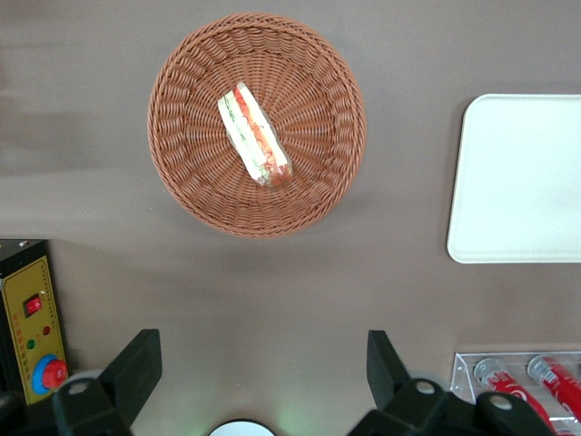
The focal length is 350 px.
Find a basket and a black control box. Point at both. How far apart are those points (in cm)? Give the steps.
Basket: at (182, 173), depth ≈ 50.6 cm
Black control box: at (32, 318), depth ≈ 51.7 cm
Offset across the image ≈ 31.0 cm
Depth offset = 51.7 - 50.6 = 1.1 cm
Total distance = √(offset across the image² + depth offset²) = √(31.0² + 1.1²) = 31.0 cm
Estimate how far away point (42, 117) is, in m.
0.508
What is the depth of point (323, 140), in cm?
52.1
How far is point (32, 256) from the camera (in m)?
0.520
